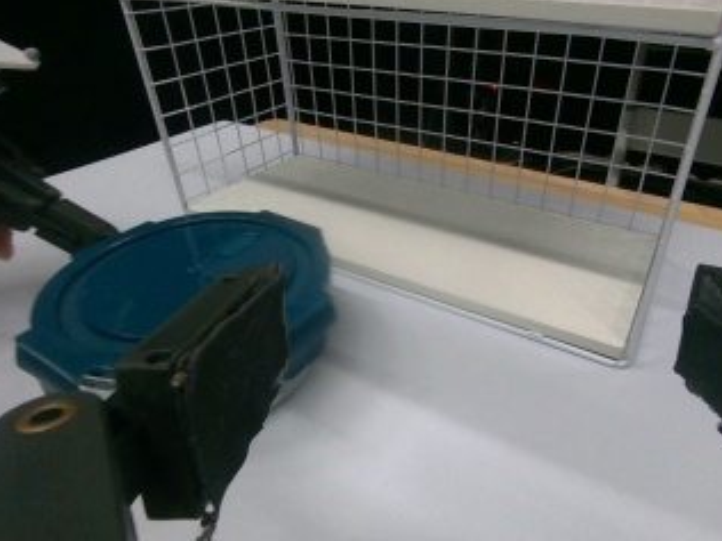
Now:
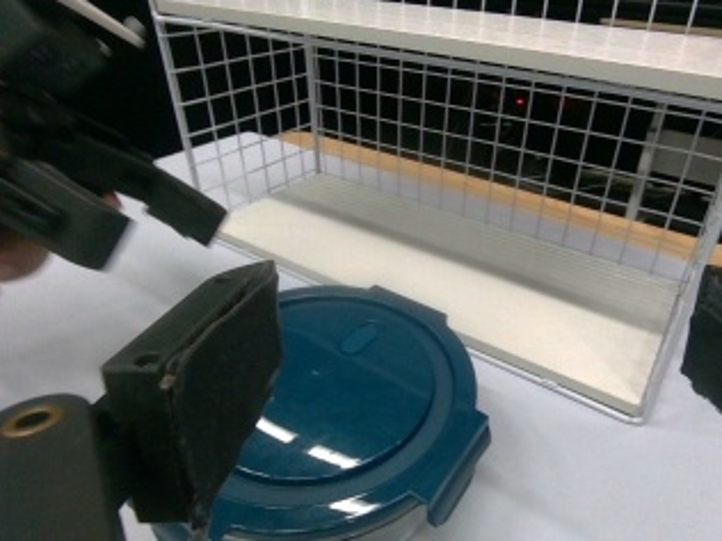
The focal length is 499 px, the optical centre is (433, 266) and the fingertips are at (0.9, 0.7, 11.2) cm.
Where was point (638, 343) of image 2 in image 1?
[620, 293]
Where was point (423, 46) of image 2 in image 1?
[393, 1]
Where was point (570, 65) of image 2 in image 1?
[540, 9]
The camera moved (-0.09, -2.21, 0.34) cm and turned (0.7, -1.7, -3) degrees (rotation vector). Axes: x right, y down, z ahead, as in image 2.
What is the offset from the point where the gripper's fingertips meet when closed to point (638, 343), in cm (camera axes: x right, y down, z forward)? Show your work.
In image 1: (620, 293)
Lens distortion: small
Without the rotation = (620, 293) rotated by (-0.7, 1.7, 3) degrees = (635, 310)
Disparity in y = 310 - 343 = -33 px
Pixels from centre = 310 - 266 = 44 px
Depth = (focal length * move down - pixels from centre * move ahead) / disparity = (499 * (-2.21) - 44 * 0.34) / (-33) = (-1102.79 - 14.96) / (-33) = -1117.75 / (-33) = 33.9 cm
Right of the camera = (x - centre x) * depth / focal length = (638 - 433) * 33.9 / 499 = 13.9 cm
Down from the camera = (y - centre y) * depth / focal length = (343 - 266) * 33.9 / 499 = 5.2 cm
Offset = (right, down, depth) - fingertips = (13.9, 5.2, 33.9) - (0.9, 0.7, 11.2) = (13.0, 4.5, 22.7) cm
If I closed now, would that point be between the fingertips? no
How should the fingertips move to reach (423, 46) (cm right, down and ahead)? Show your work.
In image 1: (393, 1)
Lens distortion: small
Without the rotation = (393, 1) rotated by (-0.7, 1.7, 3) degrees = (422, 8)
Disparity in y = 8 - 46 = -38 px
Pixels from centre = 8 - 266 = -258 px
Depth = (focal length * move down - pixels from centre * move ahead) / disparity = (499 * (-2.21) - (-258) * 0.34) / (-38) = (-1102.79 - (-87.72)) / (-38) = -1015.07 / (-38) = 26.7 cm
Right of the camera = (x - centre x) * depth / focal length = (423 - 433) * 26.7 / 499 = -0.5 cm
Down from the camera = (y - centre y) * depth / focal length = (46 - 266) * 26.7 / 499 = -11.8 cm
Offset = (right, down, depth) - fingertips = (-0.5, -11.8, 26.7) - (0.9, 0.7, 11.2) = (-1.4, -12.5, 15.5) cm
If I closed now, would that point be between the fingertips? no
